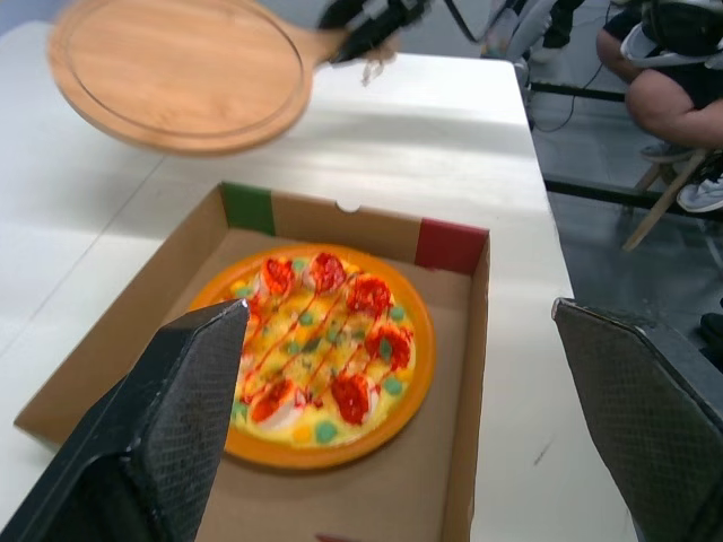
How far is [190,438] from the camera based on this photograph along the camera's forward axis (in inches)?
2.70

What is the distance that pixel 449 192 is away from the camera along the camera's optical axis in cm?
44.1

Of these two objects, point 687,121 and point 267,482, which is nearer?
point 267,482

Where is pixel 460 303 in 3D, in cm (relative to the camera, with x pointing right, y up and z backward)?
(7.4, -2.4, -33.6)

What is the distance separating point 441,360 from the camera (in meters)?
0.302

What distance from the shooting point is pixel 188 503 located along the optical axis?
0.222 feet

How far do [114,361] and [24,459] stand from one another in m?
0.066

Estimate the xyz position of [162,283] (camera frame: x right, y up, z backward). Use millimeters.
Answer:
(-140, -9, -310)

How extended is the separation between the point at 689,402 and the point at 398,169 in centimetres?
42.0

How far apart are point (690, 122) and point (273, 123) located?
1148 millimetres

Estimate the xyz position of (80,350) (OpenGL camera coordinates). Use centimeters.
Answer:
(-15.8, -4.4, -24.8)

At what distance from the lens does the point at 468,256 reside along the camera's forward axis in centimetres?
34.2

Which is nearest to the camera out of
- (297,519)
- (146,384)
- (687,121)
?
(146,384)

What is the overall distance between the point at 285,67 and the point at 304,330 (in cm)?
22.9

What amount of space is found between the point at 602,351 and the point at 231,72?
0.364m

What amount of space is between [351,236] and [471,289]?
10.3 centimetres

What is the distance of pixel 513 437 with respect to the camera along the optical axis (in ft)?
0.871

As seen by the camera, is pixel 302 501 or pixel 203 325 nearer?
pixel 203 325

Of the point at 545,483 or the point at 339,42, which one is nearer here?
the point at 545,483

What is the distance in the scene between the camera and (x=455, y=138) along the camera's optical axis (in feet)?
1.684

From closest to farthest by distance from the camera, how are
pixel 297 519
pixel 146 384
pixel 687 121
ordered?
1. pixel 146 384
2. pixel 297 519
3. pixel 687 121

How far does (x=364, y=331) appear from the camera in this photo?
0.965 feet

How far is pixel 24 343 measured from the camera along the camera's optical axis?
0.300 m
